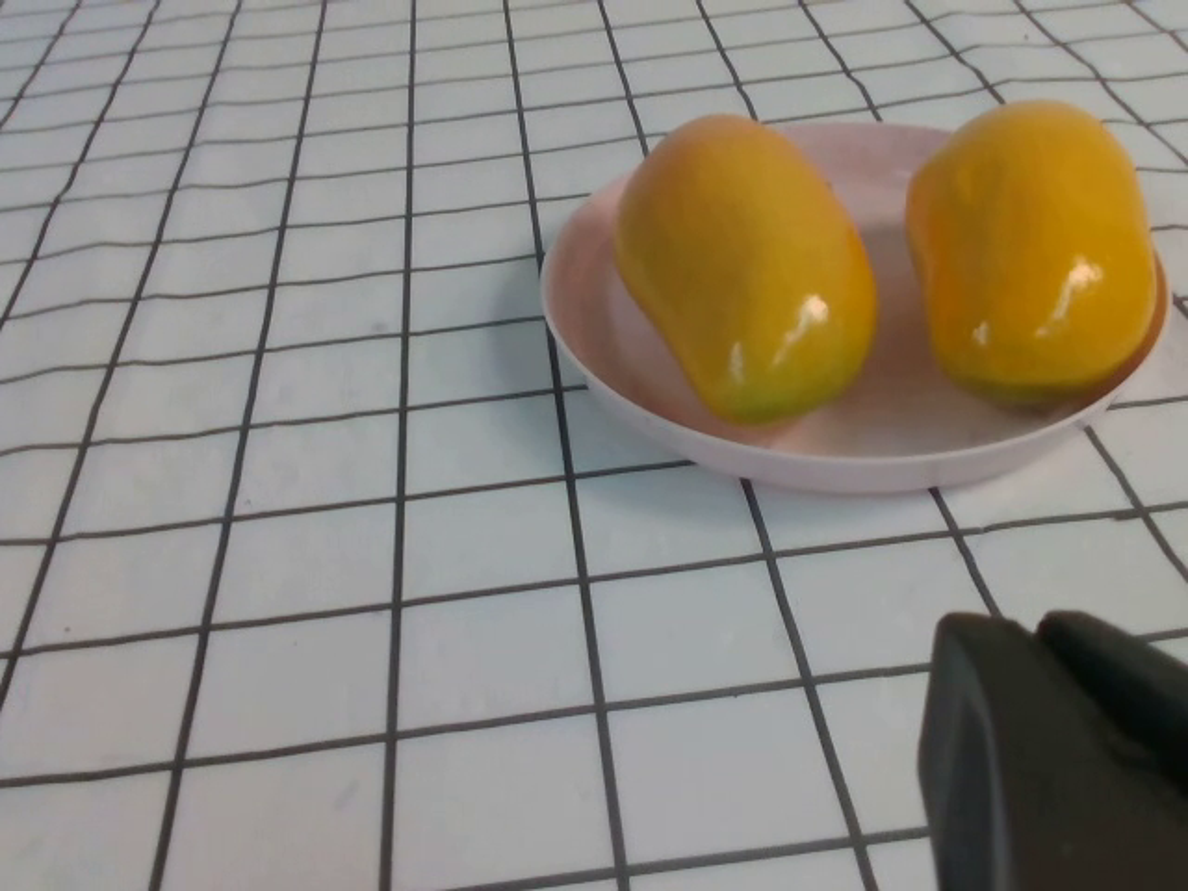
Taking depth into account, what's the distance between the mango @ (x=743, y=264) and the pink plate @ (x=836, y=455)?
(A) 2.9 cm
(B) 1.5 cm
(C) 5.8 cm
(D) 0.8 cm
Answer: (C) 5.8 cm
Before I do anything, I need to know how wide the mango is.
(A) 23.5 cm
(B) 12.0 cm
(C) 46.1 cm
(D) 6.1 cm
Answer: (D) 6.1 cm
Estimate depth: the pink plate.
(A) 14.2 cm
(B) 140.5 cm
(C) 30.5 cm
(D) 65.4 cm
Answer: (C) 30.5 cm
